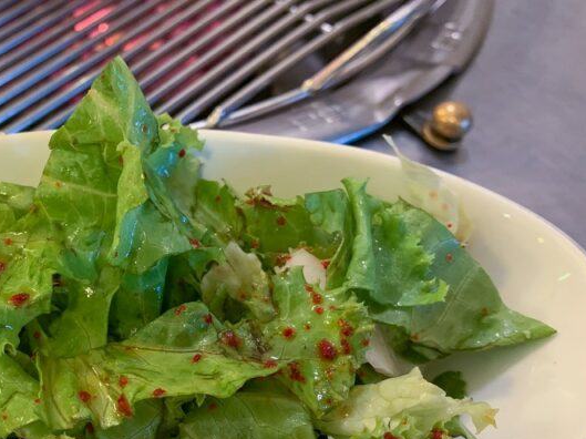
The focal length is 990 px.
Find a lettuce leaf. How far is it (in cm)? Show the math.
Position in the image: (152, 367)
Opposite edges: (41, 394), (254, 345)
Span in pixels = sqrt((254 - 41)^2 + (394 - 345)^2) = 219 px
Physical span ≈ 5.1 cm
Depth = focal length * physical span / span in pixels = 990 * 5.1 / 219 = 23.1 cm
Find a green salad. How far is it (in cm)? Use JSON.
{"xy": [171, 347], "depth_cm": 23.6}
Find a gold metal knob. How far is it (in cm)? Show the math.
Position in the image: (448, 125)
Opposite edges: (429, 143), (466, 105)
Span in pixels = sqrt((466 - 429)^2 + (143 - 105)^2) = 53 px
Physical span ≈ 2.1 cm
Depth = focal length * physical span / span in pixels = 990 * 2.1 / 53 = 39.2 cm
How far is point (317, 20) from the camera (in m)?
0.450
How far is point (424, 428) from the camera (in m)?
0.230
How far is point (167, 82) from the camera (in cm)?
41.7
